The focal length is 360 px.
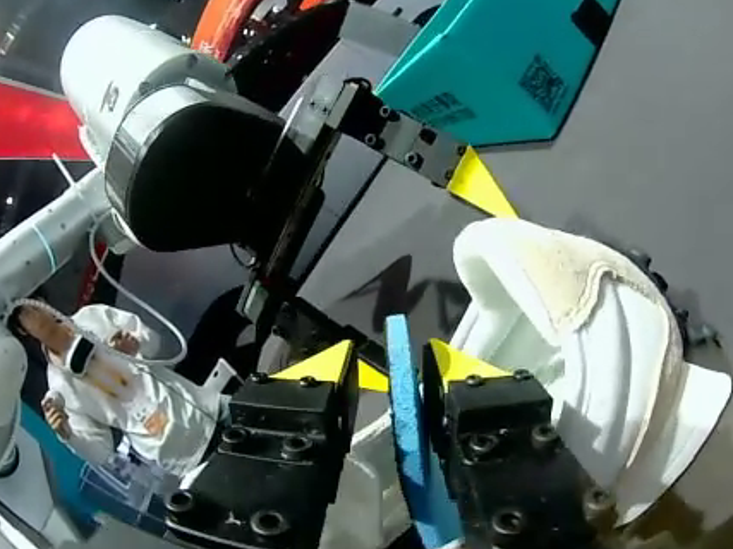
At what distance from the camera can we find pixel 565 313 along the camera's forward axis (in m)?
0.08

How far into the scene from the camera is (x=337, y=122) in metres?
0.14

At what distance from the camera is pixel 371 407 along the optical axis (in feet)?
1.10

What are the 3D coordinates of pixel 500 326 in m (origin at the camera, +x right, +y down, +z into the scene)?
(0.049, 0.021, 0.128)

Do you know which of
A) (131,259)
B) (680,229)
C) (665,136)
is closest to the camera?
(680,229)

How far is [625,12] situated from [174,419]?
4.864 feet

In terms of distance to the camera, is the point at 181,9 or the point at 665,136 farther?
the point at 181,9

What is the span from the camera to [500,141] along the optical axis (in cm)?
36.7

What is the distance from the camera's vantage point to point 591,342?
0.08 metres

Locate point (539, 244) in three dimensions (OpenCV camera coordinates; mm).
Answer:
(45, -7, 87)

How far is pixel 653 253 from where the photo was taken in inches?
6.01

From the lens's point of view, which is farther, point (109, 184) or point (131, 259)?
point (131, 259)

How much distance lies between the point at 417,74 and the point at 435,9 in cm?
258.7

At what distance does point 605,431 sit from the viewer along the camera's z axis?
2.83 inches

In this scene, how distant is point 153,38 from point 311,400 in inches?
9.56

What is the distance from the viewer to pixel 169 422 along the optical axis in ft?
3.46

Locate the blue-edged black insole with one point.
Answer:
(404,443)

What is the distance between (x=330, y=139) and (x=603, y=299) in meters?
0.13
